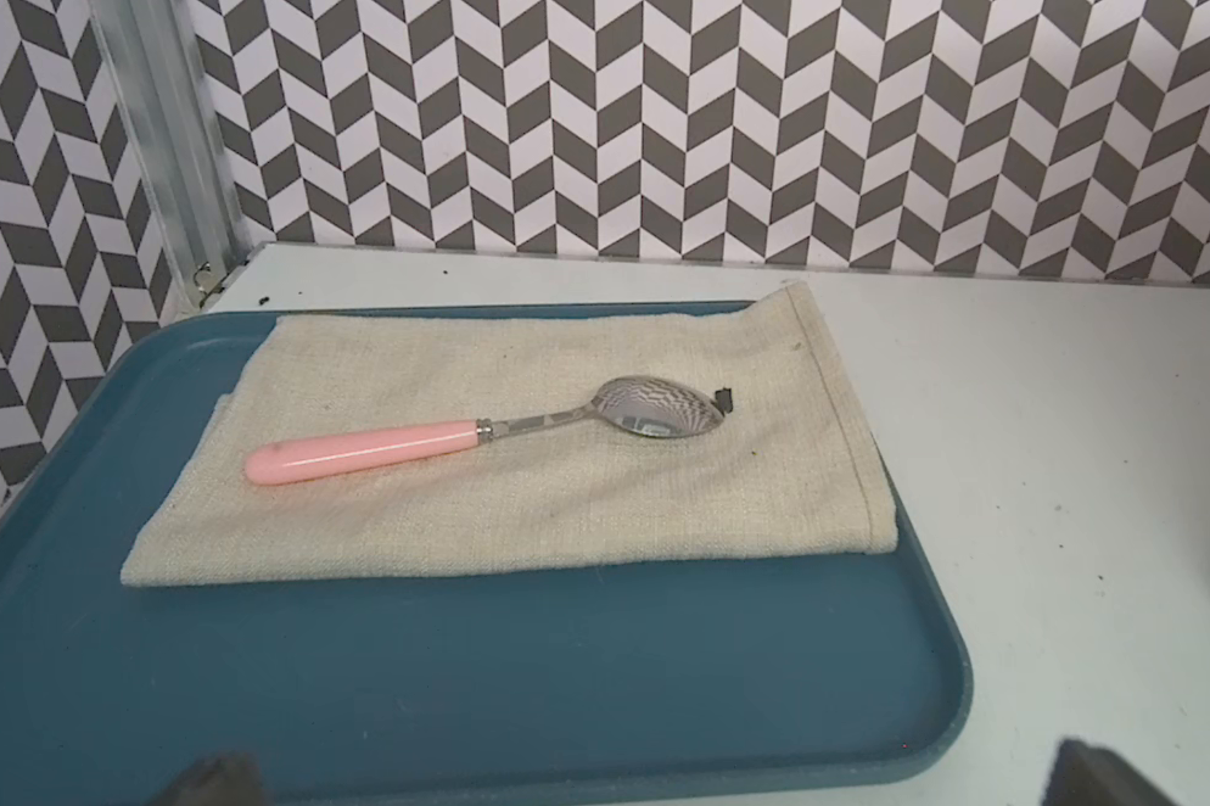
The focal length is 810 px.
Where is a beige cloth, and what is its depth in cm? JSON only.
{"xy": [577, 493], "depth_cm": 29.6}
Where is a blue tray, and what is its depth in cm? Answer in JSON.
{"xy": [642, 682], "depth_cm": 25.0}
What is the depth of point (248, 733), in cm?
23.5
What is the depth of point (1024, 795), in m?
0.227
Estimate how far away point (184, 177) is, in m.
0.473
